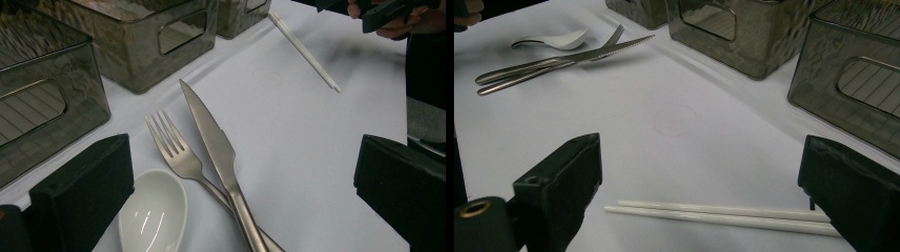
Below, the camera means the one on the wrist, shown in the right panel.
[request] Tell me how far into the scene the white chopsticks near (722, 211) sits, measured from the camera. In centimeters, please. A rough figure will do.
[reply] 15cm
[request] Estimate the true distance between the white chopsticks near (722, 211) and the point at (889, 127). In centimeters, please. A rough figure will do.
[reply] 12cm
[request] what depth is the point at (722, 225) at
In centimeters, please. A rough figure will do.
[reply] 14cm
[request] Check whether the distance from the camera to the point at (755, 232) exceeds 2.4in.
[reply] Yes
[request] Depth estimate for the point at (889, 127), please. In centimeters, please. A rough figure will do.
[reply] 15cm
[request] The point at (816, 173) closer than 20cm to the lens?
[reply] Yes
